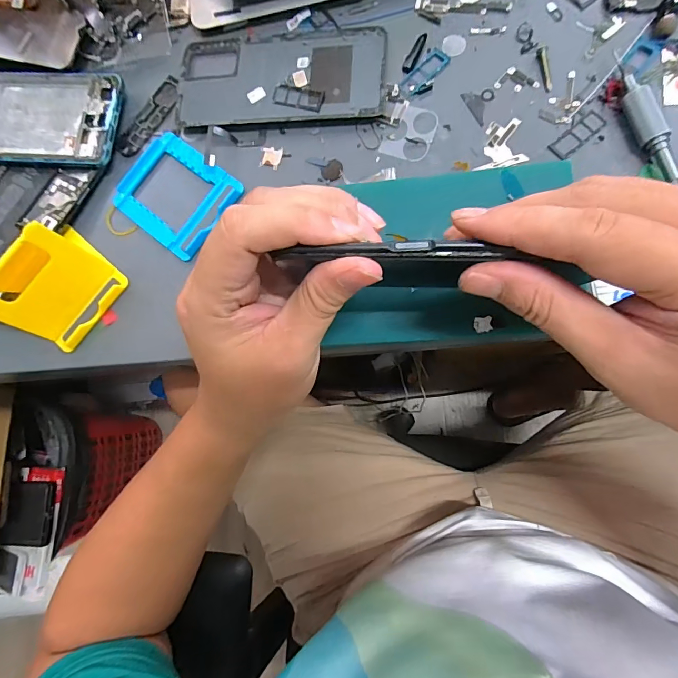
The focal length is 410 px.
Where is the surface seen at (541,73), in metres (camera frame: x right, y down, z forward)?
(0.138, -0.181, 0.277)

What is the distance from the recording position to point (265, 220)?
0.17m

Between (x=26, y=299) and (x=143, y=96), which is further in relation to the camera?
(x=143, y=96)

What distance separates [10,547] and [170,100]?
2.405 feet

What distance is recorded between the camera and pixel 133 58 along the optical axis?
327 mm

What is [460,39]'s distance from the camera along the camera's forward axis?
28.9 centimetres

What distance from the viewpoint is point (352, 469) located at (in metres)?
0.46

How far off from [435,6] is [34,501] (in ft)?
2.86

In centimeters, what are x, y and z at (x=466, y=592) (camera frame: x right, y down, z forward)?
(10.1, 20.2, 32.3)

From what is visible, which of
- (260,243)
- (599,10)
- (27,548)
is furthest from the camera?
(27,548)

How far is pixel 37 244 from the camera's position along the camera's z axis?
26.8cm

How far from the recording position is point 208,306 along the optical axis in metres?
0.18

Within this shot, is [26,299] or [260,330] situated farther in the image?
[26,299]

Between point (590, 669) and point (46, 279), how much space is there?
0.43 m

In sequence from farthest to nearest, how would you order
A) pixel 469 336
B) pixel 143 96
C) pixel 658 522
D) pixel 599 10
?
pixel 658 522
pixel 143 96
pixel 599 10
pixel 469 336

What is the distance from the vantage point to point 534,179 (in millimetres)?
252

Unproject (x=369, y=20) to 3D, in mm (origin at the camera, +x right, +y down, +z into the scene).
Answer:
(23, -236, 302)

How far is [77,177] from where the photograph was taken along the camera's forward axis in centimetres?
31.4

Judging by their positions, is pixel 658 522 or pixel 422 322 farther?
pixel 658 522

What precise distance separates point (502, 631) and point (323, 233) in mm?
302

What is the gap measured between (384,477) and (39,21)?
52.2 cm

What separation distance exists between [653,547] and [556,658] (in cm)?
22.4

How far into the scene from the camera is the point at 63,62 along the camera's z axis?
31.9 centimetres
